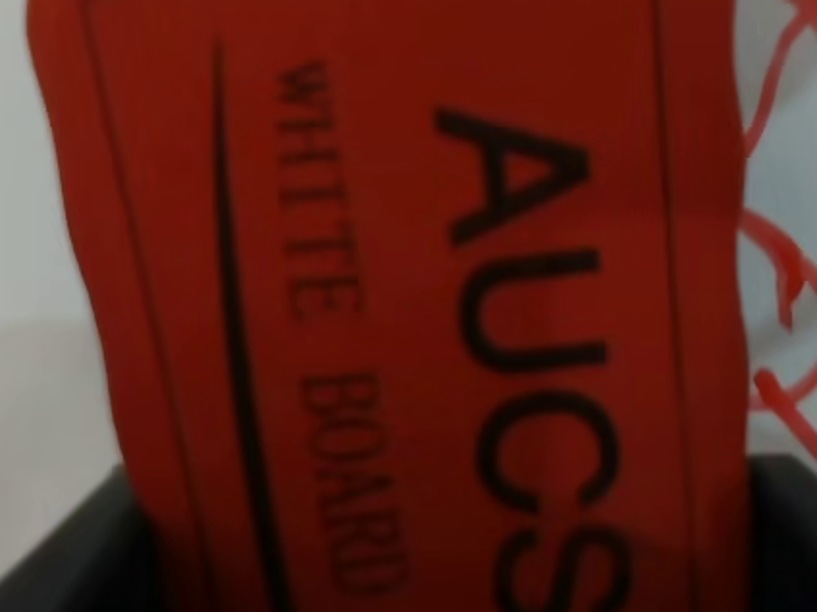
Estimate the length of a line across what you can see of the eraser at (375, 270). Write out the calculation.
Actual size ≈ 5.5 cm
Opposite edges: (84, 283), (735, 254)
Apparent size = √((735 - 84)² + (283 - 254)²) = 652 px
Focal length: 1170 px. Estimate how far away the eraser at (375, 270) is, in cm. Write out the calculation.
Depth = focal length · actual size / apparent size = 1170 · 5.5 / 652 = 9.9 cm
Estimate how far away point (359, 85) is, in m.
0.095
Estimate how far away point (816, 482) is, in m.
0.108
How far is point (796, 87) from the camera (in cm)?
18.5
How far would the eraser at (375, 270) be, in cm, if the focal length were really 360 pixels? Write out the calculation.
Depth = focal length · actual size / apparent size = 360 · 5.5 / 652 = 3.0 cm
